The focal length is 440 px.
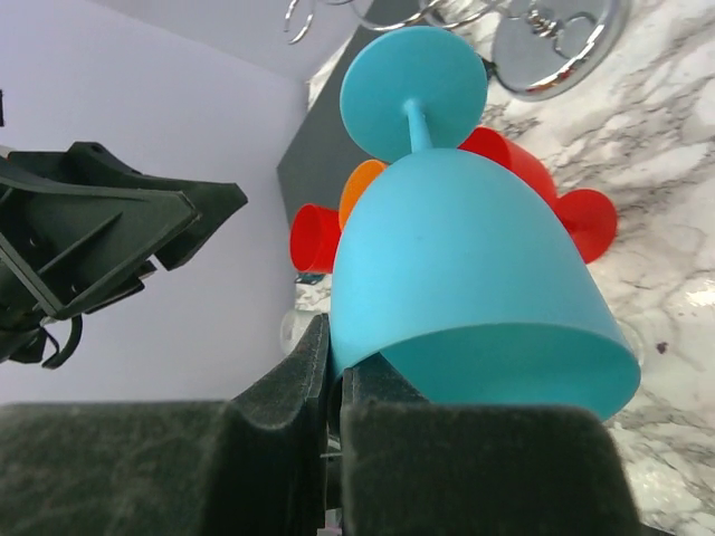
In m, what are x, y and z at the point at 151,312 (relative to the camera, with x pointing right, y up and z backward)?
(-0.376, -0.073, -0.780)

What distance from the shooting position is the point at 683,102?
0.361 m

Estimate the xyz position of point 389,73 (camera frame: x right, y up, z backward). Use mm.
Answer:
(14, 95, -209)

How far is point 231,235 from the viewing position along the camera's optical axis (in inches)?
34.81

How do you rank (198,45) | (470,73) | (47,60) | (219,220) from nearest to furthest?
1. (470,73)
2. (219,220)
3. (47,60)
4. (198,45)

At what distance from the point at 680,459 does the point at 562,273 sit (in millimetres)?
333

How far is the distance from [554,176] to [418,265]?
1.328 ft

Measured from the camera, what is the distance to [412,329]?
0.093 m

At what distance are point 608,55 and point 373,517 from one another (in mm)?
511

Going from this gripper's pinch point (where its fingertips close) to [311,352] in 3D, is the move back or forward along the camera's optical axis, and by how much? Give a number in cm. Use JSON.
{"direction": "back", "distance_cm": 4.1}

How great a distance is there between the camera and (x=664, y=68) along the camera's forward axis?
1.234ft

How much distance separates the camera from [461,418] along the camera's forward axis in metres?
0.033

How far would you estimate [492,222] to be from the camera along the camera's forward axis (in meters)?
0.110

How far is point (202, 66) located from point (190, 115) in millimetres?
114

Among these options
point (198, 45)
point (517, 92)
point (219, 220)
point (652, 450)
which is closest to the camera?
point (219, 220)

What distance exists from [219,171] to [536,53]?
636 millimetres

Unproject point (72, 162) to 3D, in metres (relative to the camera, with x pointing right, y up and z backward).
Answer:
(-0.183, 0.069, -0.274)

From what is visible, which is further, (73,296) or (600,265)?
(600,265)

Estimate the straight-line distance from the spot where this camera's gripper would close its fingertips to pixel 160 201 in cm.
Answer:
12.1

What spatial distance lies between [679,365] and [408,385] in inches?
13.88

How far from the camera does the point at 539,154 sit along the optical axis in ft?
1.536

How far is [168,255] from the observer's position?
27.9 cm

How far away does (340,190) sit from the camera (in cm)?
71.1

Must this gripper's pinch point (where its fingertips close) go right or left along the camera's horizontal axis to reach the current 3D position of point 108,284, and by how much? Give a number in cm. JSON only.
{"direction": "left", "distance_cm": 12.0}

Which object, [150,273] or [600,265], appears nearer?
[150,273]

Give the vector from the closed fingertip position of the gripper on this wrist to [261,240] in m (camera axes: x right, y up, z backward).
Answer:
(-0.202, 0.084, -0.772)

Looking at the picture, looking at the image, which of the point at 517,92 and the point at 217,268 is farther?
the point at 217,268
